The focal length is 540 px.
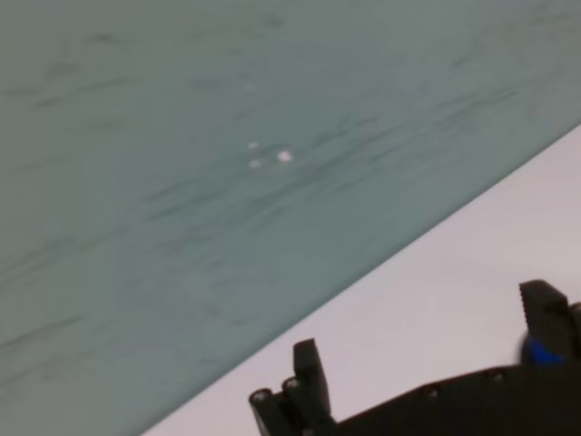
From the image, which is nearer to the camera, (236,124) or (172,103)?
(172,103)

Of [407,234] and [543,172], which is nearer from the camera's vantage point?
[407,234]

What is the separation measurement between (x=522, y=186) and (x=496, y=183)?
35mm

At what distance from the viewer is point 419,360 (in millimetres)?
336

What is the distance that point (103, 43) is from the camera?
0.340 meters

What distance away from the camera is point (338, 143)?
445 millimetres

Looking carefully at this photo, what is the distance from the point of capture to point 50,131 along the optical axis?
328 mm

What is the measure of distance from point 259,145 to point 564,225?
24.4 centimetres

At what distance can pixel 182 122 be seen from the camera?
37.2 cm

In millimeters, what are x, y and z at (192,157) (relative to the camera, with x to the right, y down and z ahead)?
(-72, -49, 378)

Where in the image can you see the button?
[545, 350]

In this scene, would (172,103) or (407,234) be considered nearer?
(172,103)

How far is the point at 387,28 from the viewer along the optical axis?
1.515ft

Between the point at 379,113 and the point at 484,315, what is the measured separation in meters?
0.196

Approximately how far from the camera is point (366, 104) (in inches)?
17.97

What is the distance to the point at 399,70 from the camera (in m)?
0.474

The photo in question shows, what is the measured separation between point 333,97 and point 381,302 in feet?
0.545

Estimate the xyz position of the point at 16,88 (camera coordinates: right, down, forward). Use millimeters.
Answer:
(-161, -80, 317)
